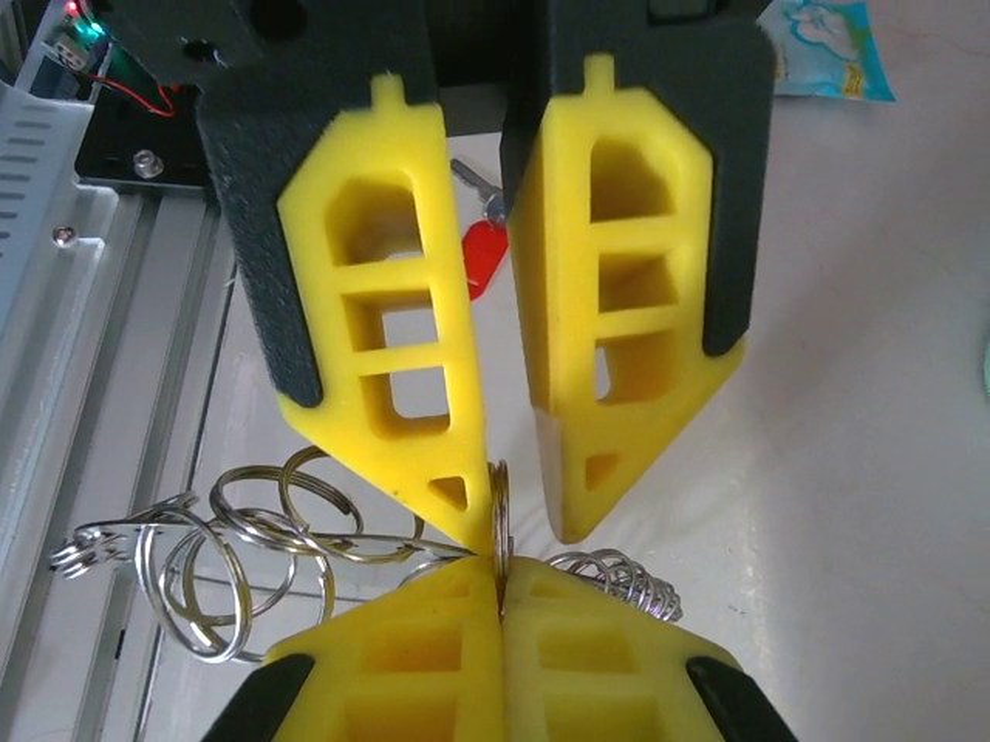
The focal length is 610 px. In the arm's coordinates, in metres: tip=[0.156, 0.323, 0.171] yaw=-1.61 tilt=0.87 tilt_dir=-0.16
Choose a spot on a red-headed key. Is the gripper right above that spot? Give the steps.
Red-headed key: pixel (483, 255)
Going straight down, the gripper lands at: (442, 609)
Error right in the image ≈ 0.015 m
Error up in the image ≈ 0.163 m
Image right, in the arm's axes = (cos(yaw), sin(yaw)) = (cos(-1.61), sin(-1.61)) = (-0.039, -0.999)
Image up, in the arm's axes = (-sin(yaw), cos(yaw)) = (0.999, -0.039)
Move = error right × image right + error up × image up = 0.015 × (-0.039, -0.999) + 0.163 × (0.999, -0.039) = (0.162, -0.021) m
Target = tip + move = (0.156, 0.323) + (0.162, -0.021) = (0.318, 0.302) m
Distance to move = √(0.162² + (-0.021)²) = 0.163 m
Lined up (within 0.02 m)? 0.163 ≥ 0.02, so no
